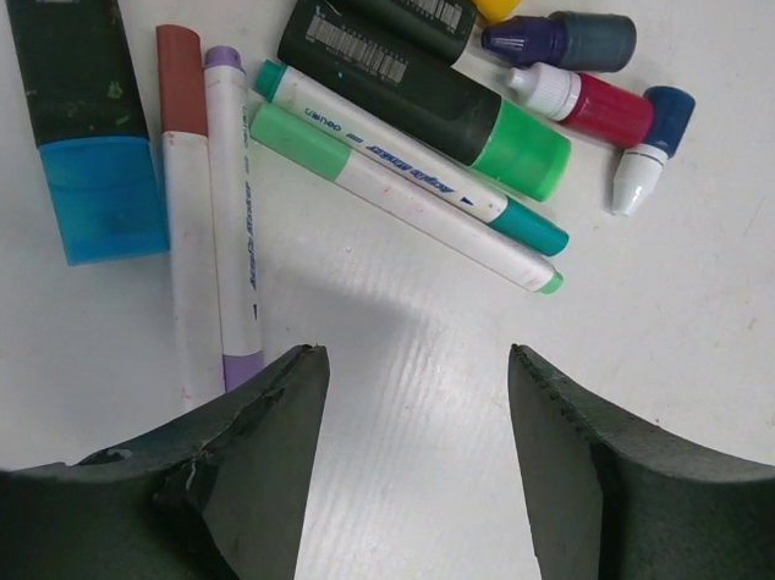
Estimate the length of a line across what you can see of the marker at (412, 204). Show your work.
Real size ≈ 12.0 cm
Opposite edges: (256, 117), (559, 286)
Apparent size = √((559 − 256)² + (286 − 117)²) = 347 px
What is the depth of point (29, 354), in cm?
14.7
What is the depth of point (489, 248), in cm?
18.9
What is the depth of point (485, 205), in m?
0.187
